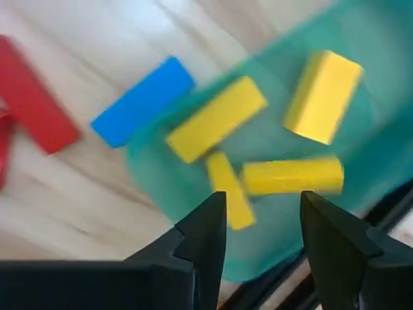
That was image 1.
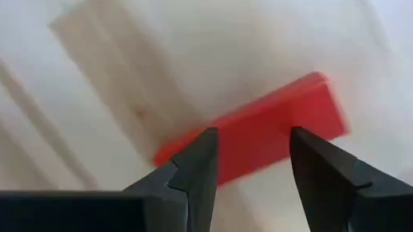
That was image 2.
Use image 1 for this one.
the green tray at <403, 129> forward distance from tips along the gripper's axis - 0.120 m
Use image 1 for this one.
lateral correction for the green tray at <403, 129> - 0.124 m to the right
